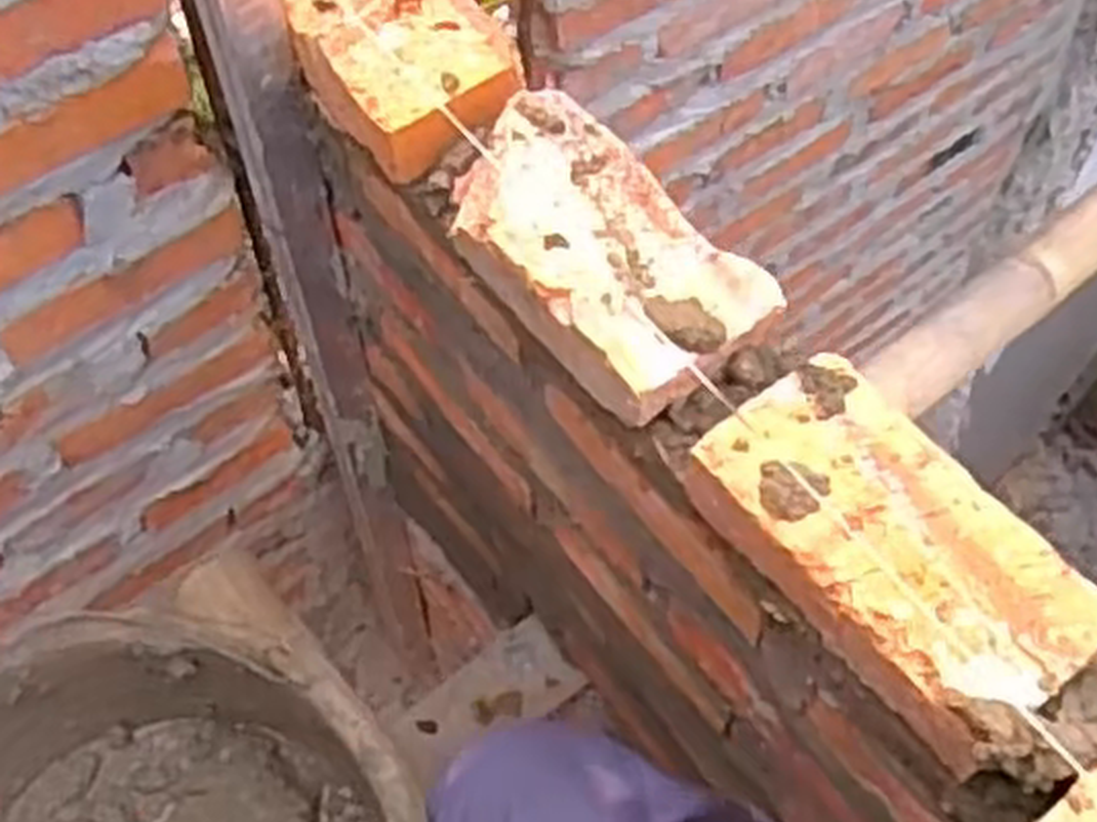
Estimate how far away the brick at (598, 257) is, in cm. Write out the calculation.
Edge pixels: (508, 100), (766, 330)
Real size ≈ 15.1 cm
Size in the image = √((766 - 508)² + (330 - 100)²) = 346 px
Focal length ≈ 1270 px
Depth = focal length · real size / size in the image = 1270 · 15.1 / 346 = 55.4 cm
